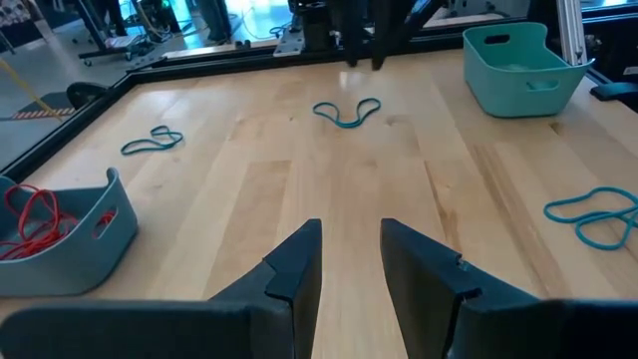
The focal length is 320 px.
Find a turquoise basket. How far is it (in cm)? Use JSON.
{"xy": [521, 80], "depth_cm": 32.9}
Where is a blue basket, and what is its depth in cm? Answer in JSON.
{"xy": [67, 269], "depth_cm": 23.3}
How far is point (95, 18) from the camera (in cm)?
367.4
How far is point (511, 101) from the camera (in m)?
0.348
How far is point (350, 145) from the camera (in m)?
0.369
